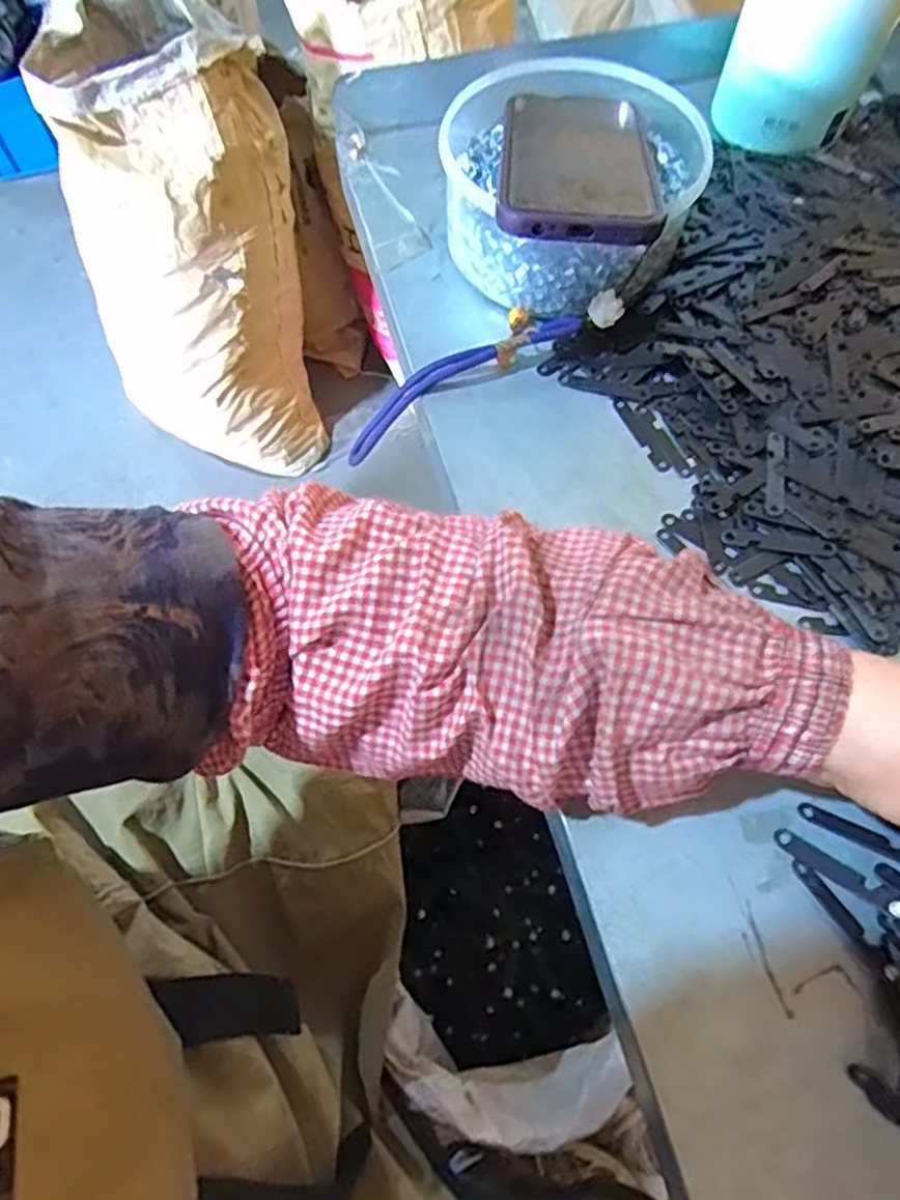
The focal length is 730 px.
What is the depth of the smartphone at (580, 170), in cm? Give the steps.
Opposite edges: (495, 199), (663, 200)
Physical size across the line of sight ≈ 9.2 cm
Apparent size = sqrt((663 - 495)^2 + (200 - 199)^2) = 168 px
Depth = focal length * physical size / apparent size = 730 * 9.2 / 168 = 40.0 cm
